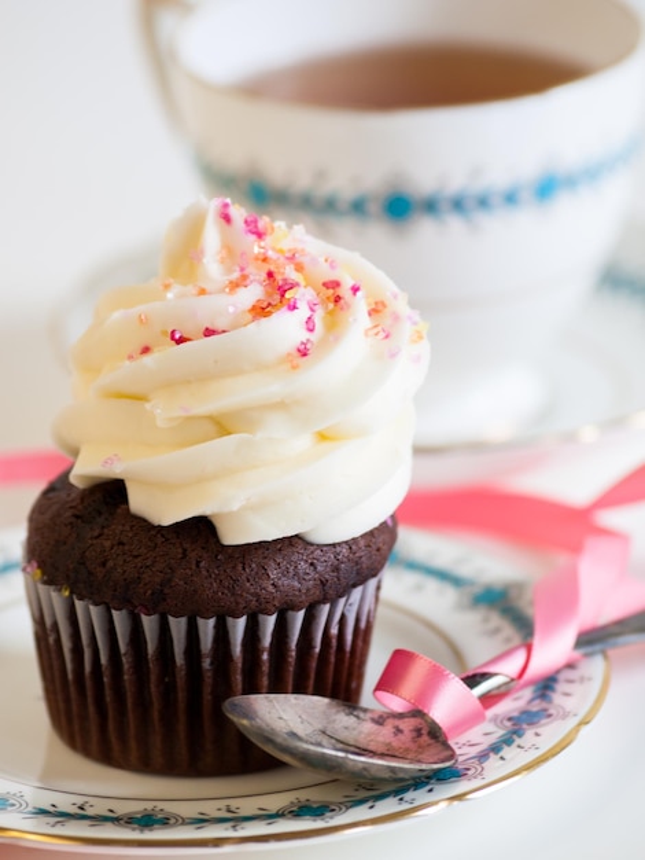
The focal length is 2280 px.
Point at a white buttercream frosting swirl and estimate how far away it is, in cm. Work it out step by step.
Position in the image: (250, 385)
Endpoints: (74, 371), (412, 396)
Apparent size = sqrt((412 - 74)^2 + (396 - 371)^2) = 339 px
Physical size ≈ 5.6 cm
Depth = focal length * physical size / apparent size = 2280 * 5.6 / 339 = 37.7 cm
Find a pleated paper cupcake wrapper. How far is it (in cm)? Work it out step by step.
Position in the image: (185, 675)
Endpoints: (45, 691), (367, 655)
Apparent size = sqrt((367 - 45)^2 + (691 - 655)^2) = 324 px
Physical size ≈ 5.4 cm
Depth = focal length * physical size / apparent size = 2280 * 5.4 / 324 = 38.0 cm
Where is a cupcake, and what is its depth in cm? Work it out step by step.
Position in the image: (223, 492)
Endpoints: (136, 768), (301, 228)
Apparent size = sqrt((301 - 136)^2 + (768 - 228)^2) = 565 px
Physical size ≈ 9.3 cm
Depth = focal length * physical size / apparent size = 2280 * 9.3 / 565 = 37.5 cm
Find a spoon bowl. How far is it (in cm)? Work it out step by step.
Position in the image: (342, 737)
Endpoints: (227, 715), (454, 756)
Apparent size = sqrt((454 - 227)^2 + (756 - 715)^2) = 231 px
Physical size ≈ 3.7 cm
Depth = focal length * physical size / apparent size = 2280 * 3.7 / 231 = 36.5 cm
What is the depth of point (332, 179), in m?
0.50
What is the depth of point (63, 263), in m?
0.63
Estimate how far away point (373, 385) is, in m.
0.38
